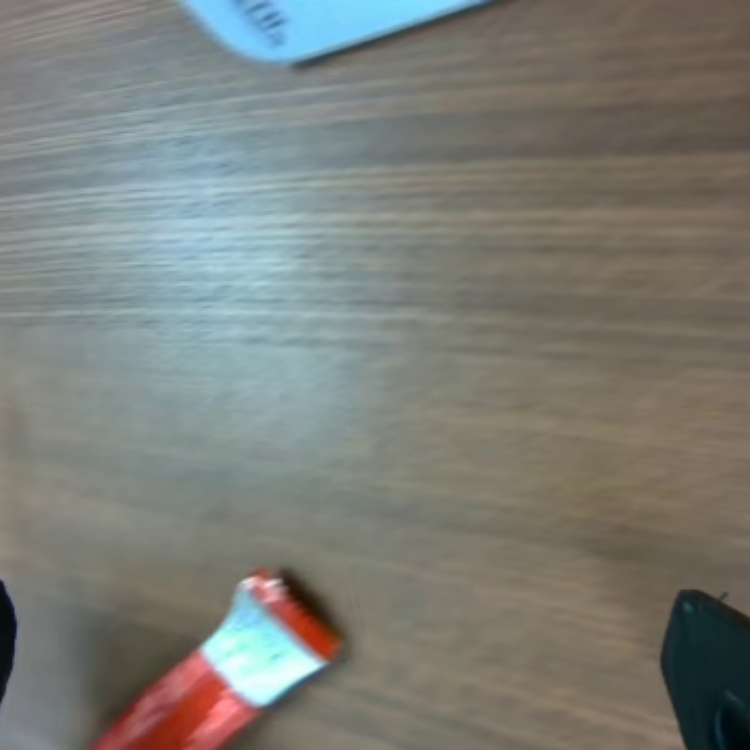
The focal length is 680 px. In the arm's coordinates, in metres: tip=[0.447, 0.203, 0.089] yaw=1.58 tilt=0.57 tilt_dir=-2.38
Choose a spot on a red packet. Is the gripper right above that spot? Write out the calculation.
Red packet: pixel (273, 644)
Going straight down, the gripper lands at: (485, 493)
Offset right in the picture ≈ -0.060 m
Offset up in the picture ≈ -0.049 m
Picture right, in the arm's axes = (cos(yaw), sin(yaw)) = (cos(1.58), sin(1.58)) = (-0.009, 1.000)
Picture up, in the arm's axes = (-sin(yaw), cos(yaw)) = (-1.000, -0.009)
Move = offset right · picture right + offset up · picture up = -0.060 · (-0.009, 1.000) + (-0.049) · (-1.000, -0.009) = (0.050, -0.060) m
Goal = tip + move = (0.447, 0.203) + (0.050, -0.060) = (0.497, 0.143) m
Length of the move = √(0.050² + (-0.060)²) = 0.078 m
Lined up (within 0.02 m)? 0.078 ≥ 0.02, so no
